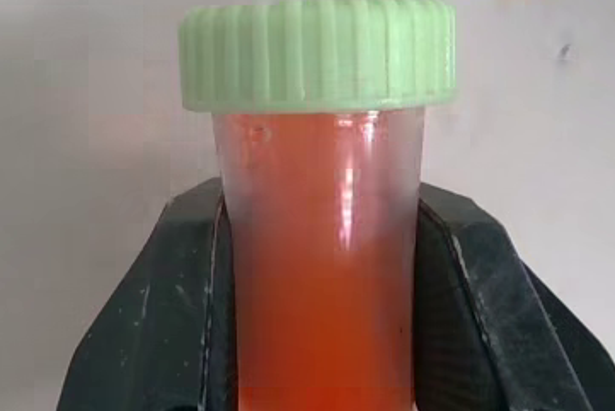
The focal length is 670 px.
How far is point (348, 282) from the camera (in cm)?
7.7
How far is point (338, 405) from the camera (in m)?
0.08
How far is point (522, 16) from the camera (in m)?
0.14
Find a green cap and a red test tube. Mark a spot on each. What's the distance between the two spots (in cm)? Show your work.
Green cap: at (319, 55), depth ~ 7.3 cm
Red test tube: at (321, 295), depth ~ 7.7 cm
Offset across the image ~ 2.7 cm
Depth offset = 7.7 - 7.3 = 0.4 cm
Total distance = sqrt(offset across the image**2 + depth offset**2) = sqrt(2.7**2 + 0.4**2) = 2.7 cm
